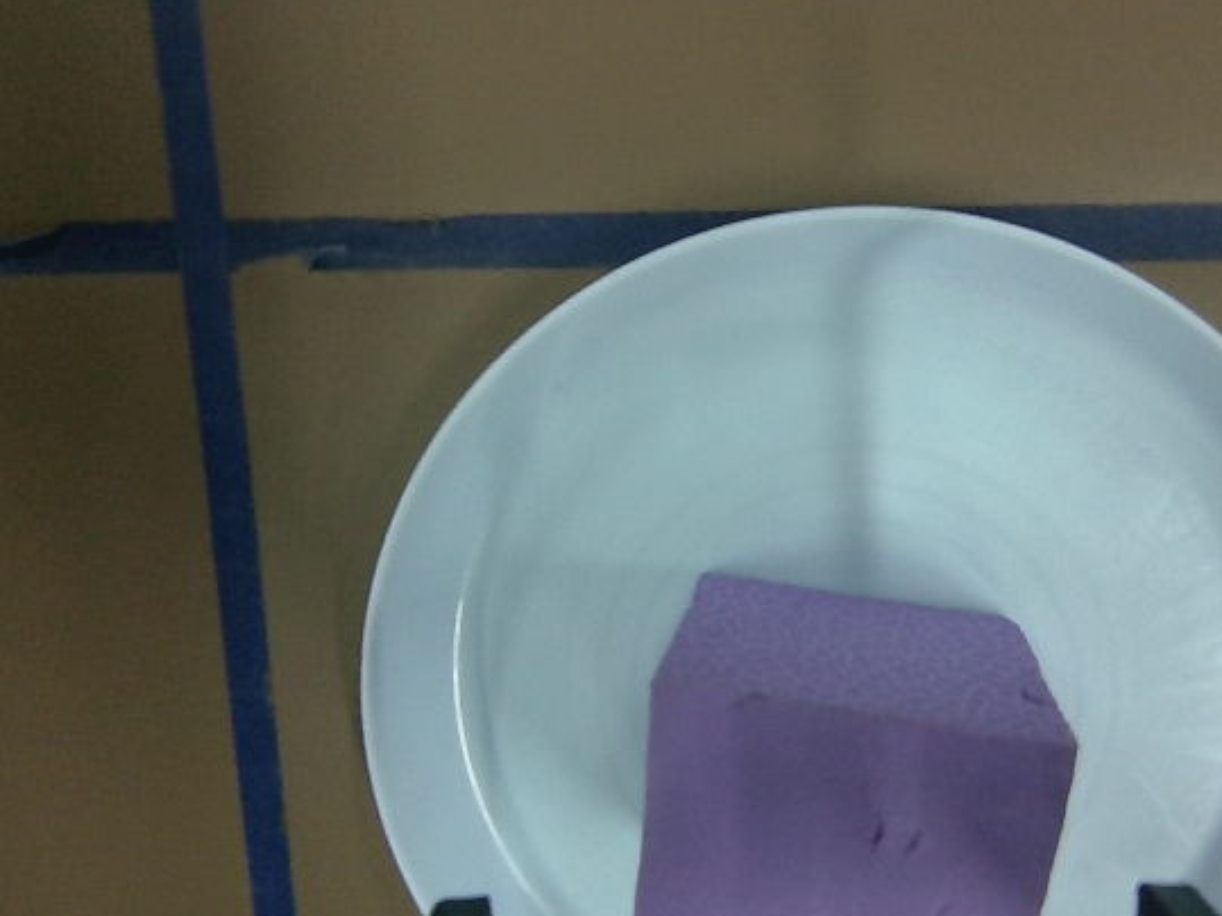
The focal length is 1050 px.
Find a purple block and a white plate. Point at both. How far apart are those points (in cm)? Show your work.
Purple block: at (851, 853), depth ≈ 15.4 cm
White plate: at (681, 443), depth ≈ 20.5 cm
Difference in the image plane ≈ 7.0 cm
Depth difference = 20.5 − 15.4 = 5.1 cm
Distance = √(difference in the image plane² + depth difference²) = √(7.0² + 5.1²) = 8.7 cm
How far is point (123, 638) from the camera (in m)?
0.23
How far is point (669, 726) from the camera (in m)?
0.15
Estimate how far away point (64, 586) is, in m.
0.23
